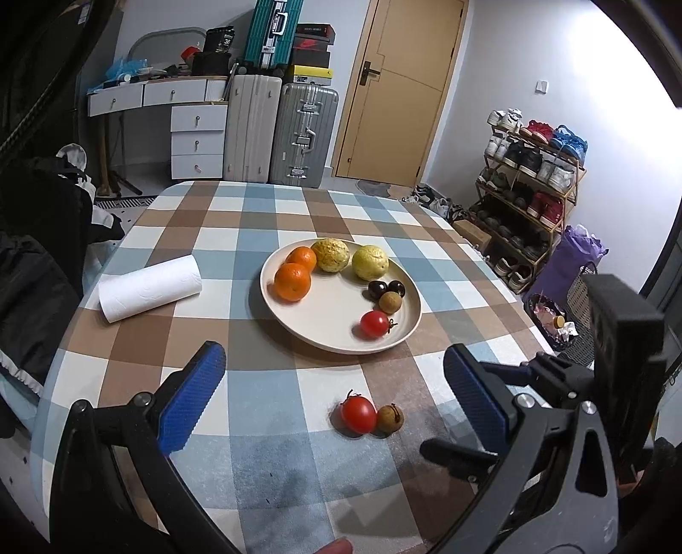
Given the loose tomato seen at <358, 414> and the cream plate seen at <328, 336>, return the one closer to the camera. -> loose tomato
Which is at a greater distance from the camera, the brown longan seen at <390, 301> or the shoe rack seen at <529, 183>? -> shoe rack
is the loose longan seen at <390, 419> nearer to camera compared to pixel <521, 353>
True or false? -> true
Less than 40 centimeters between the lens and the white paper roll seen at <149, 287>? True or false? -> true
